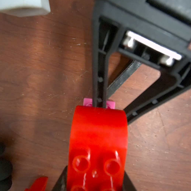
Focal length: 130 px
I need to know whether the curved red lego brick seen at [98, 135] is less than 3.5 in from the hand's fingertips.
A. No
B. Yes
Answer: B
